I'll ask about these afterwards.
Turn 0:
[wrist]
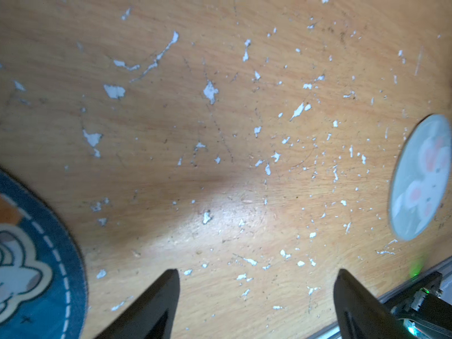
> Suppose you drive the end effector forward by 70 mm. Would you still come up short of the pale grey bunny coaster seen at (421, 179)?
yes
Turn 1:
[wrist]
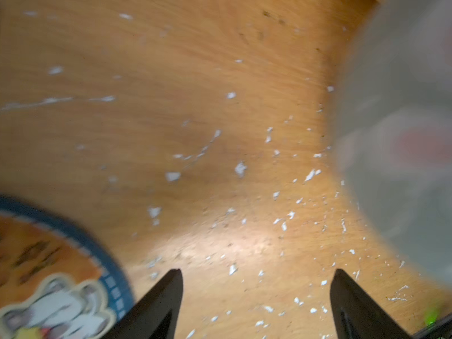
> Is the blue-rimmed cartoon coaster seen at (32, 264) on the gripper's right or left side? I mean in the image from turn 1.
Hmm, left.
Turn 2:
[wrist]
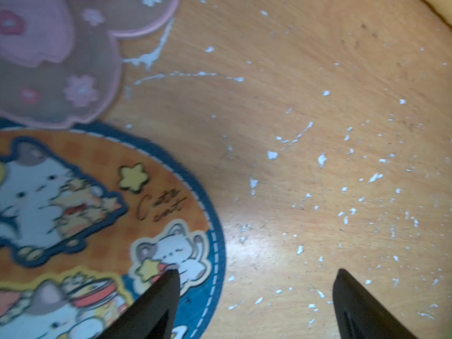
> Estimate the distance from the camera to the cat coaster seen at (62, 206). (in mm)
The depth is 105 mm.
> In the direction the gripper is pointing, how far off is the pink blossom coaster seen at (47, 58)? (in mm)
About 47 mm along the axis.
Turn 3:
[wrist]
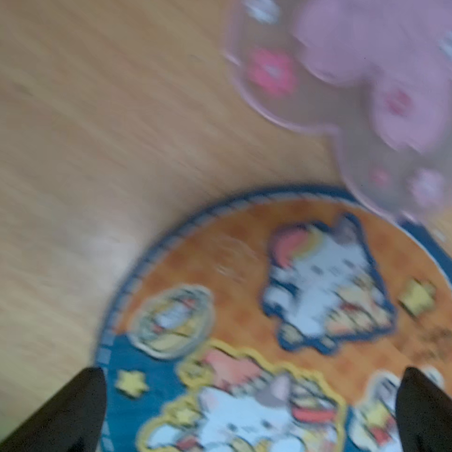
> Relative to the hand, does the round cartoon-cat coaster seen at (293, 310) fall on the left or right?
Looks like right.
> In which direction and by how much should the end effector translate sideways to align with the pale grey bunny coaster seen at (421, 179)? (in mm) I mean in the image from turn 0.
Probably 255 mm right.
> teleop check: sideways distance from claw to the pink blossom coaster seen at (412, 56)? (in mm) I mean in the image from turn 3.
My estimate is 75 mm right.
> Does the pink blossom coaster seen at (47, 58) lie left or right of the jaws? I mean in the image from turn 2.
The answer is left.
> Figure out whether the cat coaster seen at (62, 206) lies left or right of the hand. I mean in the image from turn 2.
Left, judging by the image.
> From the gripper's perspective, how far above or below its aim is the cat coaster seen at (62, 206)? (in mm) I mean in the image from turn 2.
It's 23 mm up.
